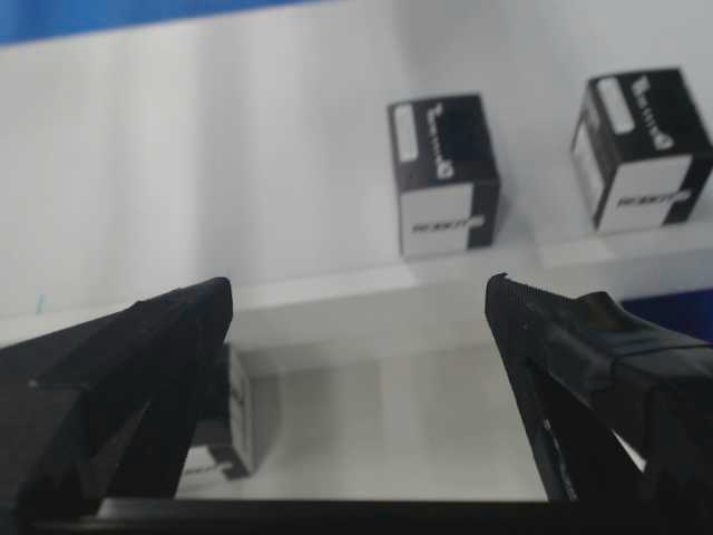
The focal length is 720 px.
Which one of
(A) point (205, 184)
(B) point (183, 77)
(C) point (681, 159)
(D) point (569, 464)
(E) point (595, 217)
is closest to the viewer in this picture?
(D) point (569, 464)

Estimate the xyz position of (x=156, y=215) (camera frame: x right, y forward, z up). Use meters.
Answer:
(-0.111, 0.411, 0.035)

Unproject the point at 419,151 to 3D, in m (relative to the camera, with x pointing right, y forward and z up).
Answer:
(0.032, 0.348, 0.061)

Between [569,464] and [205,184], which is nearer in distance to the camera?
[569,464]

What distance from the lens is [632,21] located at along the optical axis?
46.0cm

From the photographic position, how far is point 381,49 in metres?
0.464

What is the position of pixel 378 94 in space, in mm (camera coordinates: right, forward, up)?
(16, 443, 113)

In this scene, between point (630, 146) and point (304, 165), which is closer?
point (630, 146)

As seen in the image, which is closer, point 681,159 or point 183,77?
point 681,159

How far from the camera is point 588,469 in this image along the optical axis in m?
0.123

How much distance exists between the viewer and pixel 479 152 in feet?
1.130

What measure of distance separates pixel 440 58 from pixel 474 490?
26.1 centimetres

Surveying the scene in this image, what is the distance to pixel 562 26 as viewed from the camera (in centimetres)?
46.2

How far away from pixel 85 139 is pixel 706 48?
1.267ft

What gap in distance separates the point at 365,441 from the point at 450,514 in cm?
34.5

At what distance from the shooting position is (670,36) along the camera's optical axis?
0.450 meters

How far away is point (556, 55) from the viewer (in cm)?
44.9

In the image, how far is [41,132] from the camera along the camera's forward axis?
455mm

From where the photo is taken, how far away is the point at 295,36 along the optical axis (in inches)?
18.82

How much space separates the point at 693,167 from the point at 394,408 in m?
0.203

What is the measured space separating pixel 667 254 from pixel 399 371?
162 mm

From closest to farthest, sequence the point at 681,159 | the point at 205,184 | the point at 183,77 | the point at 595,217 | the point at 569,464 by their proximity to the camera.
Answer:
the point at 569,464
the point at 681,159
the point at 595,217
the point at 205,184
the point at 183,77

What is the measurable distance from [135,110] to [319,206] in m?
0.145
